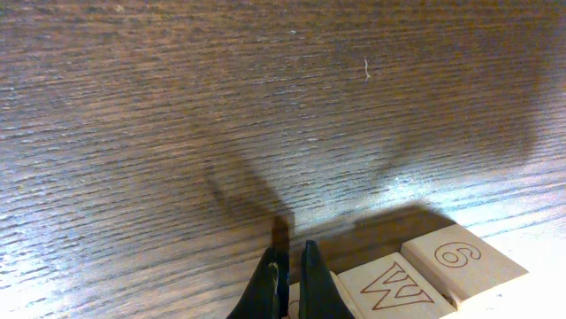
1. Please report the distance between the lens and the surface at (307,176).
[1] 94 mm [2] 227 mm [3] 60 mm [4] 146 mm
1
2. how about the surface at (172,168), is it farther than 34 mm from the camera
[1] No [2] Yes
2
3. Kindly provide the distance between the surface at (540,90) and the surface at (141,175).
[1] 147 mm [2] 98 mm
1
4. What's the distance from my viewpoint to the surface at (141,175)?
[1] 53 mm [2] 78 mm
2
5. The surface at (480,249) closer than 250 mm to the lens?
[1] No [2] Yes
2
